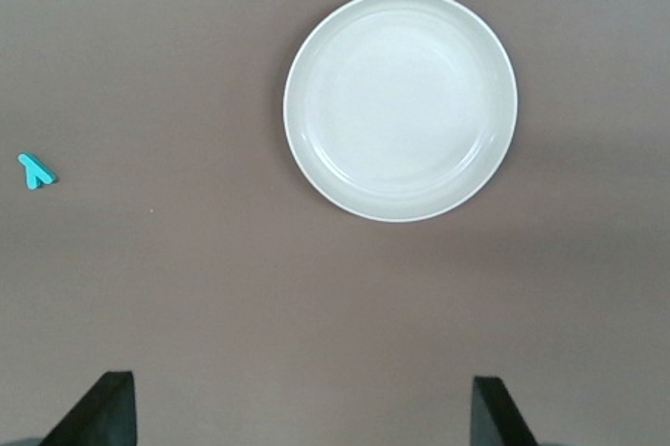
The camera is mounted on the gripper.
For this image, determine the depth of the plate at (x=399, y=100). (in m)
0.501
How far left or right of the fingertips is the plate, in m? Use signs: + is right.
+0.060
In the wrist-mounted camera's picture, how far above or below the tool's aim does the plate appear, in m? Count down as positive.
-0.090
